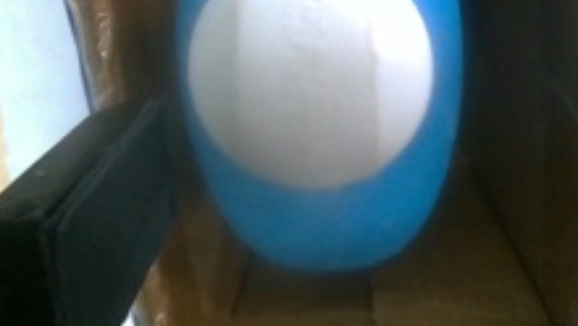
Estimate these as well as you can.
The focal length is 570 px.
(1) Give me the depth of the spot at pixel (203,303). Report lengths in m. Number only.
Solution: 0.149
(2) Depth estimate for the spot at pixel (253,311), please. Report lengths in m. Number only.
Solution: 0.165
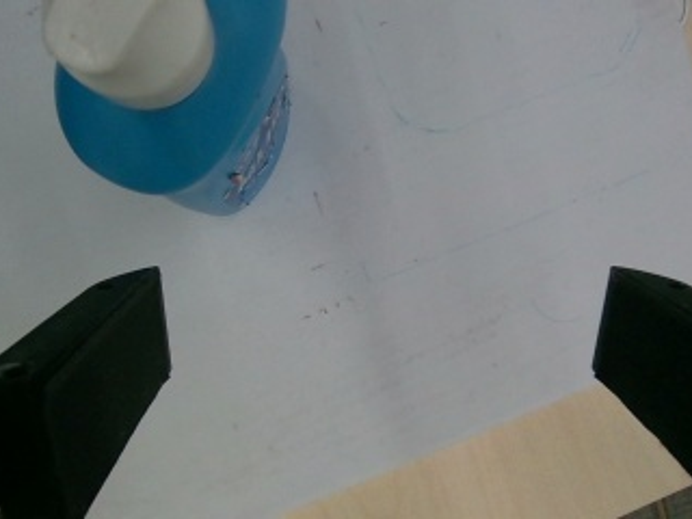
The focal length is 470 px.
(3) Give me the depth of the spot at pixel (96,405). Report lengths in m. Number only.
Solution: 0.070
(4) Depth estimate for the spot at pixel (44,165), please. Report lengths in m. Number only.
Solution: 0.271
